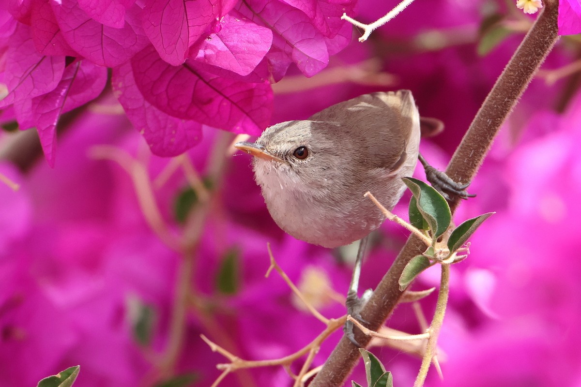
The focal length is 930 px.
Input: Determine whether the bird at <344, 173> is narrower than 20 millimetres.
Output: no
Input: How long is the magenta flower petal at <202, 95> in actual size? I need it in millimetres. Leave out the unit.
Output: 39
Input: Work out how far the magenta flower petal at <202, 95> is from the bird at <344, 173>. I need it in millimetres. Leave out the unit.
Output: 47
